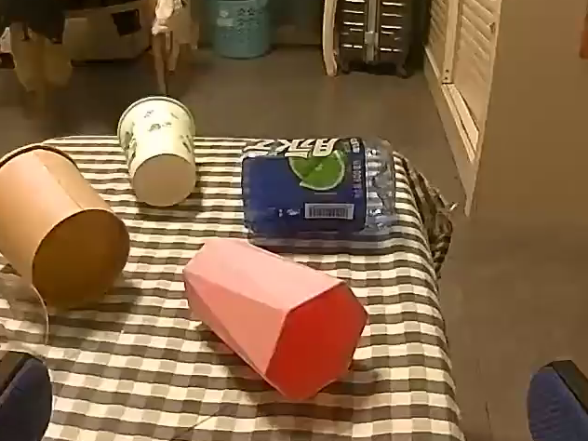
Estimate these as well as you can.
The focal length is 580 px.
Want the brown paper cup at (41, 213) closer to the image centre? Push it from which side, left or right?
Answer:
left
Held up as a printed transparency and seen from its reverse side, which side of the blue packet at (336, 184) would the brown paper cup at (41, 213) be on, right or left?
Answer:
right
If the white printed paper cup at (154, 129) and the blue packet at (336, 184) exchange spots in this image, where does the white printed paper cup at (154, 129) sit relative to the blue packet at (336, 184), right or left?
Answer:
right
